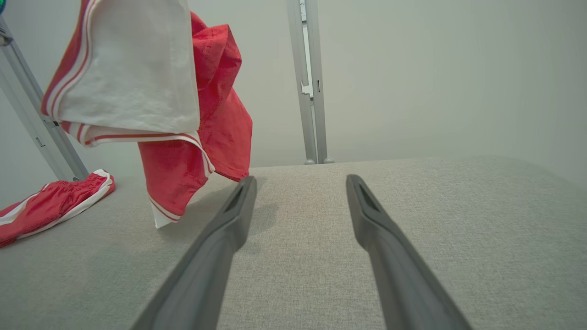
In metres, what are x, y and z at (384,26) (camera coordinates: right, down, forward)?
(0.246, -0.374, 0.607)

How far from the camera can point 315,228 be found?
0.993ft

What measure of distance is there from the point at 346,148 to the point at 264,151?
0.29m

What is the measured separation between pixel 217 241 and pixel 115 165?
3.687 ft

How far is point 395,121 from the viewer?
0.71 meters

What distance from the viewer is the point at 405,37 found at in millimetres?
611

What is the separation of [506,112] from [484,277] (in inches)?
26.74

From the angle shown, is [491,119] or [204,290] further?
[491,119]

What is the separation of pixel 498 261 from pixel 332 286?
17.7 cm

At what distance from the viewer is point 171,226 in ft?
1.13

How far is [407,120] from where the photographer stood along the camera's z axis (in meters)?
0.71

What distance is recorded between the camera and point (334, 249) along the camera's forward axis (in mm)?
270

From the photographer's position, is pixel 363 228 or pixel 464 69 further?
pixel 464 69

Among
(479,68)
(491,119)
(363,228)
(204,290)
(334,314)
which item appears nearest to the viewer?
(204,290)

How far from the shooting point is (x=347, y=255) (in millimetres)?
258

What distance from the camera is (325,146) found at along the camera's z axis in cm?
78.7

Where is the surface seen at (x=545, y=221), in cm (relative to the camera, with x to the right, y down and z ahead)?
(31.6, 7.2, 26.9)

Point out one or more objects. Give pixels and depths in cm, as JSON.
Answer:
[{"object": "wall panel", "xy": [412, 69], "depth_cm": 64.3}]
